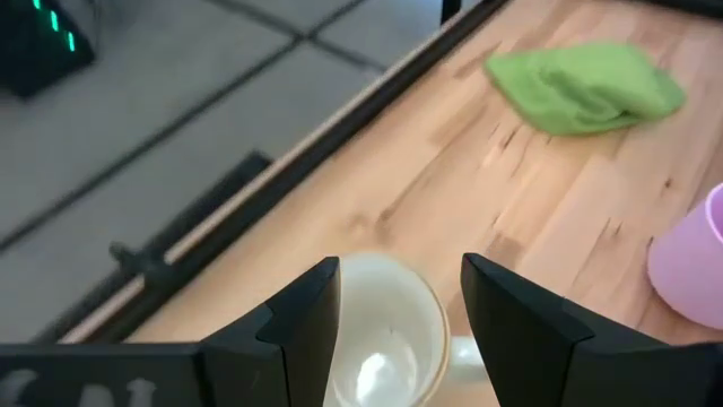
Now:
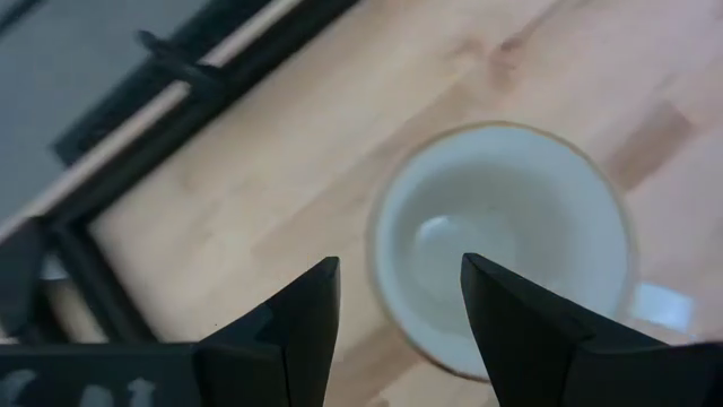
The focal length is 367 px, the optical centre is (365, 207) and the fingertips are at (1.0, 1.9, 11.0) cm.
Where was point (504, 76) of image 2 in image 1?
[386, 235]
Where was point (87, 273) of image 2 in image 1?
out of view
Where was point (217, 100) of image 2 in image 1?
[167, 289]
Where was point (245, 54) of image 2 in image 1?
[189, 254]
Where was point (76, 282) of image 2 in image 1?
out of view
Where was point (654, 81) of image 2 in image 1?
[487, 220]
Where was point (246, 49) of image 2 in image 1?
[193, 248]
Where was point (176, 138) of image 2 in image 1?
[131, 323]
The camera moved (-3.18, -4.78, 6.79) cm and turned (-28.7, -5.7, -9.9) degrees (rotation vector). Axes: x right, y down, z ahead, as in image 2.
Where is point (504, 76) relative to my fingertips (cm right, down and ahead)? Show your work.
In image 1: (386, 235)
Lens distortion: small
With the camera's turn undone = (386, 235) rotated by (28.7, 5.7, 9.9) degrees = (439, 48)
Shift in x = 439 - 504 = -65 px
Pixels from centre = 439 - 365 = 74 px
Depth = (focal length × move right - pixels from centre × move ahead) / shift = (367 × (-3.18) - 74 × 6.79) / (-65) = (-1167.06 - 502.46) / (-65) = -1669.52 / (-65) = 25.7 cm
Right of the camera = (x - centre x) × depth / focal length = (504 - 365) × 25.7 / 367 = 9.7 cm
Down from the camera = (y - centre y) × depth / focal length = (76 - 207) × 25.7 / 367 = -9.2 cm
From the fingertips = (right, down, depth) - fingertips = (9.7, -9.2, 25.7) - (1.0, 1.9, 11.0) = (8.7, -11.1, 14.7) cm
Would closing now pinch that exact spot? no
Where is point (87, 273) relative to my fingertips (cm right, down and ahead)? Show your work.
In image 1: out of view, so can't triangulate
Estimated depth ≈ 26.3 cm
Right of the camera ≈ -20.2 cm
Down from the camera ≈ 4.8 cm
From the fingertips = (right, down, depth) - fingertips = (-20.2, 4.8, 26.3) - (1.0, 1.9, 11.0) = (-21.2, 2.9, 15.3) cm
Would closing now pinch that exact spot? no
